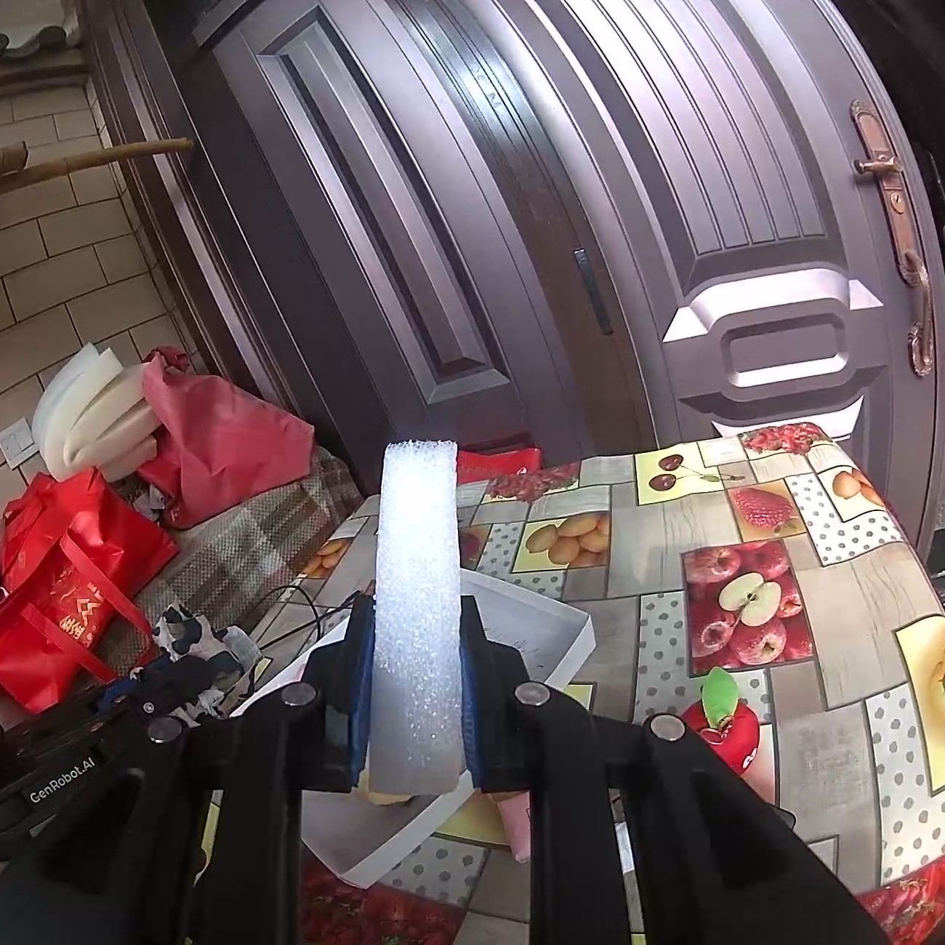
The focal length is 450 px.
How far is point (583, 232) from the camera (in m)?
0.573
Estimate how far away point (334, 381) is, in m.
0.964
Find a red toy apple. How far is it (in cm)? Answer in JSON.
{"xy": [728, 726], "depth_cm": 20.8}
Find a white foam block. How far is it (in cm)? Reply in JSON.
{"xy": [417, 743], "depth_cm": 9.0}
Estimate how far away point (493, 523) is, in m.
0.633
